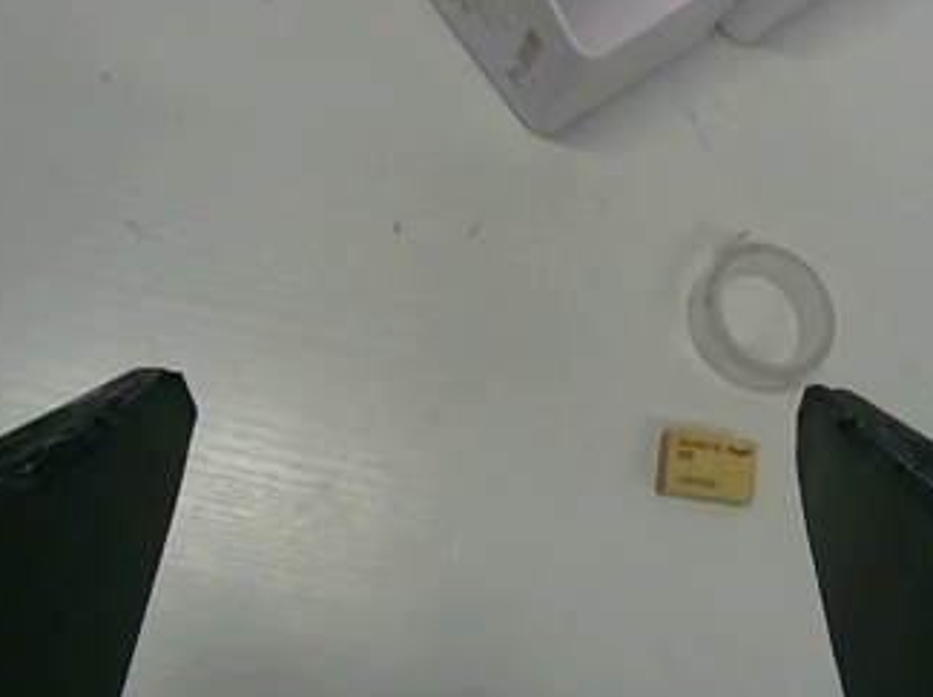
<question>Is the small tan eraser at (707, 466) less than 10 centimetres away from the gripper tips or not? Write 1 for yes and 0 for no.</question>
<answer>0</answer>
